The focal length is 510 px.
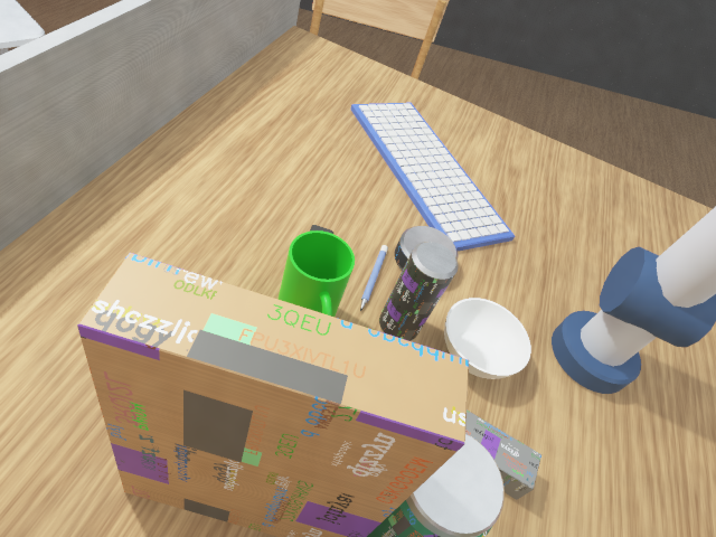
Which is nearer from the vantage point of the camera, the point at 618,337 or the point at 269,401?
the point at 269,401

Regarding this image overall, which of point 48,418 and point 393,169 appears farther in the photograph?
point 393,169

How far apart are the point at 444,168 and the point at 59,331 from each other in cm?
61.4

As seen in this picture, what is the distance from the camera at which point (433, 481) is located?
0.387 metres

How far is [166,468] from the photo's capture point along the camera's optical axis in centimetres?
38.2

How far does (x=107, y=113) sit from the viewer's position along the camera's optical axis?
0.643 meters

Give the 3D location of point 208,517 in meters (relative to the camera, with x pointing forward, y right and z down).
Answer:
(0.455, -0.133, 0.222)

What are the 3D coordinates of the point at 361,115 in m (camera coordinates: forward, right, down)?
(0.910, 0.007, -0.273)

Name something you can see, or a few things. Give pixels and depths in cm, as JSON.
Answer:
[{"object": "keyboard", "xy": [432, 176], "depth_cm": 84.1}, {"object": "can", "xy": [417, 290], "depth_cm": 55.3}, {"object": "box", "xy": [265, 404], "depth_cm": 27.5}, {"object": "pen", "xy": [374, 276], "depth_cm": 67.6}]

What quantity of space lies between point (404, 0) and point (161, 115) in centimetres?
116.0

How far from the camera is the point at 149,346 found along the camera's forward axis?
0.255m

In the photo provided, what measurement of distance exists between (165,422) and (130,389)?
1.48 inches

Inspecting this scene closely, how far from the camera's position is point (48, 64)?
20.53 inches

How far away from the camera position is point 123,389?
0.297m

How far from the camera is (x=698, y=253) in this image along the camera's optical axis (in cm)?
50.7

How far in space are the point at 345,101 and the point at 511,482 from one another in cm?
70.9

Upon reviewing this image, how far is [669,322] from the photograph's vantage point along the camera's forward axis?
55.8 centimetres

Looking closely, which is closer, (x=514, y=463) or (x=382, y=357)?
(x=382, y=357)
